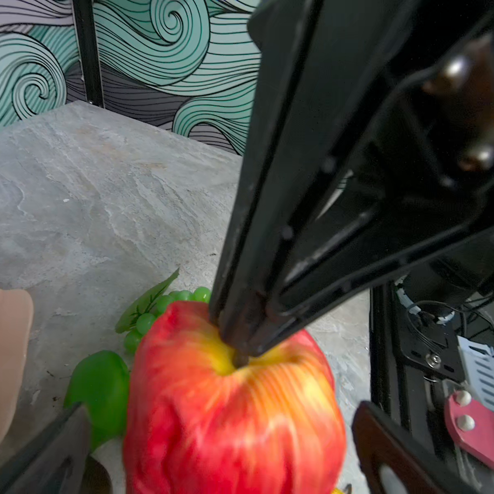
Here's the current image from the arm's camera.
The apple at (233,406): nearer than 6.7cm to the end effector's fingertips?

Yes.

